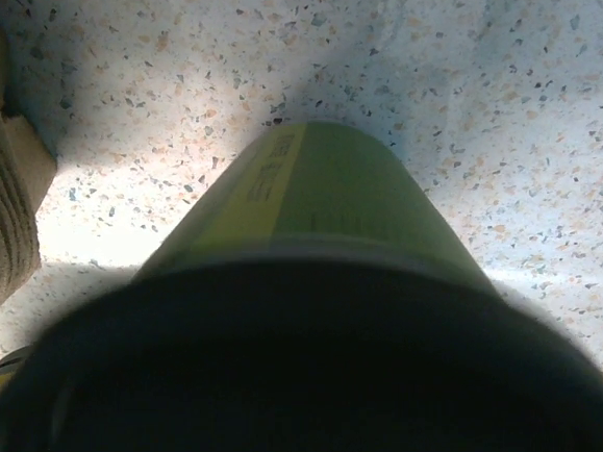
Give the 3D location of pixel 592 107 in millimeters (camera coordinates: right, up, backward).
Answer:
(93, 38, -131)

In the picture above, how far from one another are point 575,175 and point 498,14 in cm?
6.3

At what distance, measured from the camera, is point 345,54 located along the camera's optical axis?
12.7 cm

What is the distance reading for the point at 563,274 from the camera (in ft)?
0.538

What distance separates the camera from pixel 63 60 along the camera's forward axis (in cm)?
13.2

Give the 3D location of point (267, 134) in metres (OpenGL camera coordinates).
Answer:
(-0.011, 0.030, -0.133)

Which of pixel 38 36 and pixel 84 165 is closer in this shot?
pixel 38 36

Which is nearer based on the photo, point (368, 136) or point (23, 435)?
point (23, 435)

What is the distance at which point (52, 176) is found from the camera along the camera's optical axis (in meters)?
0.151

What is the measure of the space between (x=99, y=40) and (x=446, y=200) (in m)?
0.131

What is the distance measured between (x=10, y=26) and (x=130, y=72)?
0.040m

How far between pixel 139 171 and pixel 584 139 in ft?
0.513

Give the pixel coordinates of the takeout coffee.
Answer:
(312, 197)

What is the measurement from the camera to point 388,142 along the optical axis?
14.0 centimetres

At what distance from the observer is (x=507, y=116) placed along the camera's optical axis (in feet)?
0.439

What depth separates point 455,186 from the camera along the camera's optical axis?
0.484 feet

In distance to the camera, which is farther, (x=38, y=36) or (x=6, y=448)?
(x=38, y=36)

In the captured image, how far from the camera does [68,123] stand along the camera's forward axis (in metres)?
0.143
